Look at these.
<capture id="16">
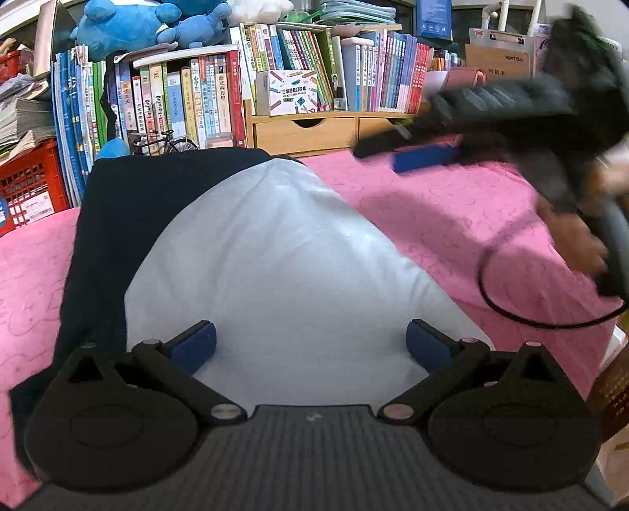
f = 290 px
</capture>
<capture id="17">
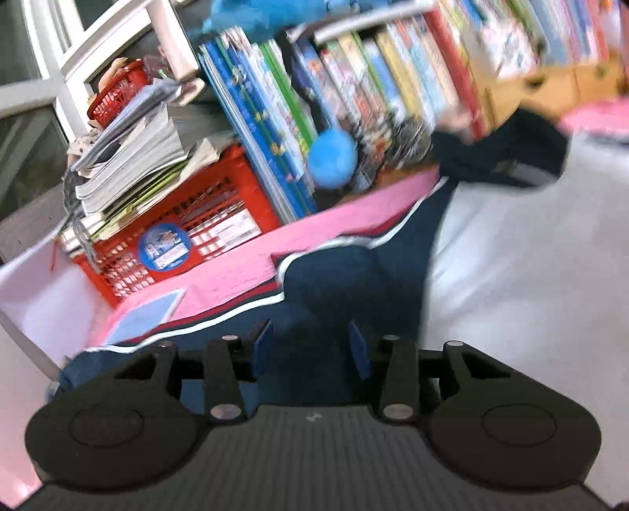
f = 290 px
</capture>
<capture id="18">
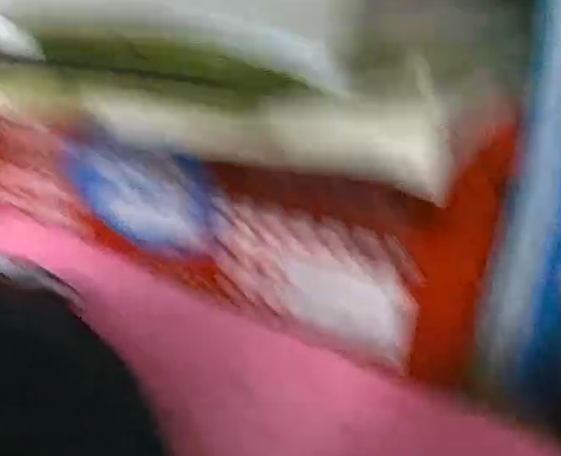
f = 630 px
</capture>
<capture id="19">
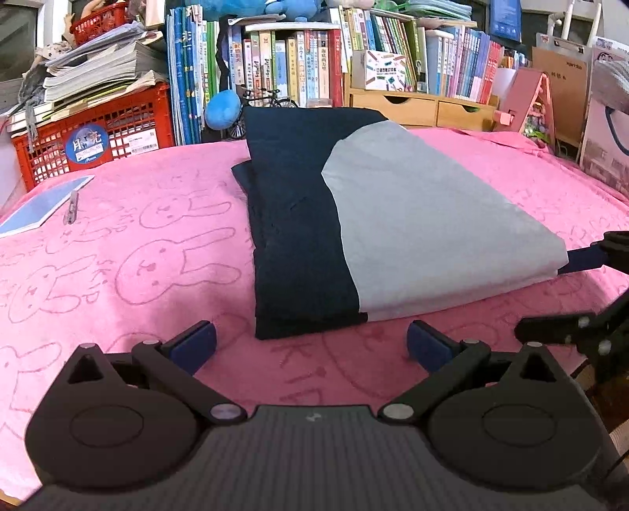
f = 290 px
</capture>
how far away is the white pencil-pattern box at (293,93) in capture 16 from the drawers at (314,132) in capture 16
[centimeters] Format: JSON {"estimate_cm": 9.4}
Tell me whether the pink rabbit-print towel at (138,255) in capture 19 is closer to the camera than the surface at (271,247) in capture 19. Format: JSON {"estimate": false}
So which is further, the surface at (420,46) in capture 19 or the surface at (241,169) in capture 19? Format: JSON {"estimate": "surface at (420,46) in capture 19"}
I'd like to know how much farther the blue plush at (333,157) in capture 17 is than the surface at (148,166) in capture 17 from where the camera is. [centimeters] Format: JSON {"estimate_cm": 13.7}
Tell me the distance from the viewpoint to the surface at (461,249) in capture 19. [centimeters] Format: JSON {"estimate_cm": 16.7}
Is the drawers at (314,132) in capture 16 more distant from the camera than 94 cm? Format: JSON {"estimate": false}
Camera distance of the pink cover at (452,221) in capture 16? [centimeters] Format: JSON {"estimate_cm": 31.6}
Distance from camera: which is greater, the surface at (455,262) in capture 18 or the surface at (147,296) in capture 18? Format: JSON {"estimate": "surface at (147,296) in capture 18"}
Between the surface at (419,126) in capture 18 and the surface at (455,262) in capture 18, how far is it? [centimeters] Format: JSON {"estimate_cm": 9.6}
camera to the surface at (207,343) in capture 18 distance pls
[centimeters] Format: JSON {"estimate_cm": 31.3}
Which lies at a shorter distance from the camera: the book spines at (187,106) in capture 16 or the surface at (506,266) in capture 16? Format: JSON {"estimate": "surface at (506,266) in capture 16"}
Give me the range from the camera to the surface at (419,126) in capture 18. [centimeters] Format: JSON {"estimate_cm": 16.0}
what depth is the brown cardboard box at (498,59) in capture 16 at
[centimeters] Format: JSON {"estimate_cm": 51.2}
